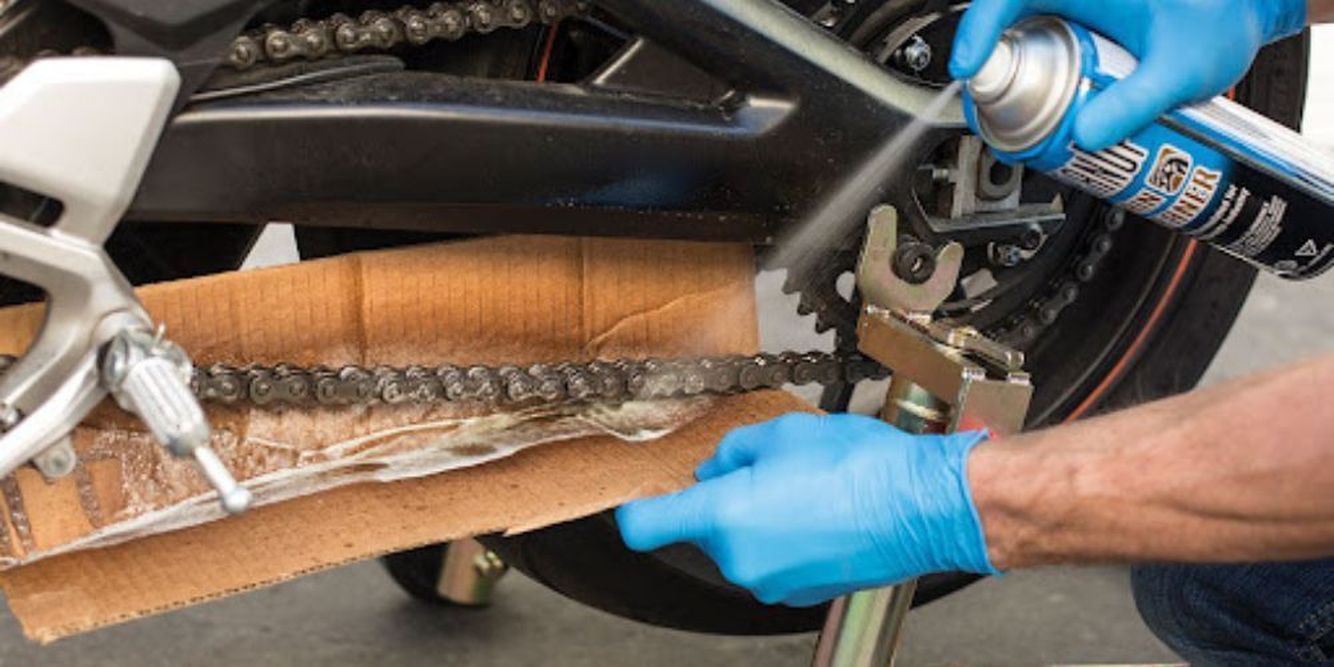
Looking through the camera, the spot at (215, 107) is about 102.2 centimeters away.
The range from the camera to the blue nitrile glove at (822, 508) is 105.5 centimeters.
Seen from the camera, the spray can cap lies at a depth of 109.0 centimeters.
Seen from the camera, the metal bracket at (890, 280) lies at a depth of 121.0 centimeters.
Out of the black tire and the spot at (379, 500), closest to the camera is the spot at (379, 500).
